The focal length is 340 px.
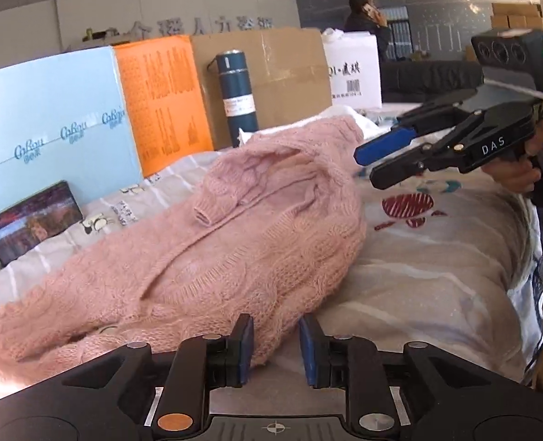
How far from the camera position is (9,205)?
0.404m

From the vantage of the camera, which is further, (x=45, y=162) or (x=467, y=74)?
(x=467, y=74)

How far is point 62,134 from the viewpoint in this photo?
478 millimetres

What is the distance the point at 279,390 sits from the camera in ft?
0.489

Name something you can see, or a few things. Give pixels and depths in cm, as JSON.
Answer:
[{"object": "printed bedsheet", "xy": [414, 262], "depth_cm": 21.7}]

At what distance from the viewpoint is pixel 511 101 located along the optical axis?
0.218 metres

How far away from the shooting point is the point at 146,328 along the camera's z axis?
0.185m

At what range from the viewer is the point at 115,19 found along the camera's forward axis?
12.025 ft

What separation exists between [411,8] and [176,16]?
4.241 metres

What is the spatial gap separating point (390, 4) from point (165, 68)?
6.432 metres

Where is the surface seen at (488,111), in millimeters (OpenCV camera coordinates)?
(175, -91, 229)

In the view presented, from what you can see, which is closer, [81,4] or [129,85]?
[129,85]

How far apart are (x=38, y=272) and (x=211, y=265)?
23.2 cm

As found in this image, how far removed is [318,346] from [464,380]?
0.149 feet

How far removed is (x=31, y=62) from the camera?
0.405 metres

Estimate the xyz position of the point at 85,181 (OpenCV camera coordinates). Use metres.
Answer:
(-0.318, -0.070, 0.527)

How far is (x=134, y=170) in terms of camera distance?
24.38 inches

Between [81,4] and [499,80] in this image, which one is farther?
[81,4]
